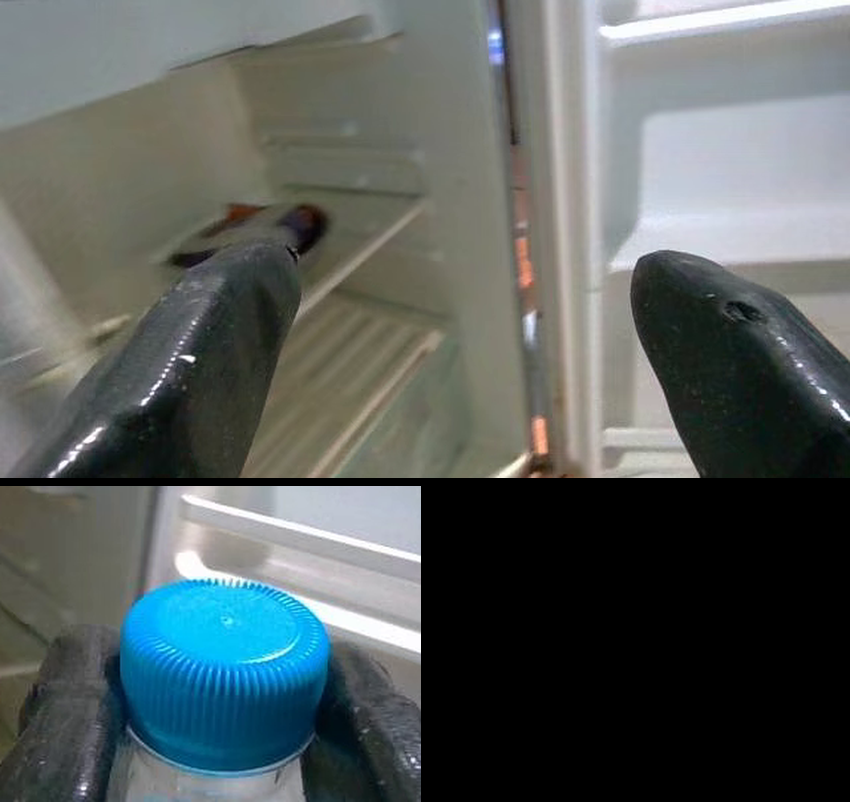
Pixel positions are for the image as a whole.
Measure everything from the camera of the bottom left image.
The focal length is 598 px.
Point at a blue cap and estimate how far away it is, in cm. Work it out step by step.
Position in the image: (221, 672)
Edge pixels: (119, 665), (323, 686)
Span in the image = sqrt((323 - 119)**2 + (686 - 665)**2) = 205 px
Actual span ~ 2.8 cm
Depth = focal length * actual span / span in the image = 598 * 2.8 / 205 = 8.2 cm
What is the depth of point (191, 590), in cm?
9.5
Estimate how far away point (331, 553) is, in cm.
33.9
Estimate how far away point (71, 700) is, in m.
0.074
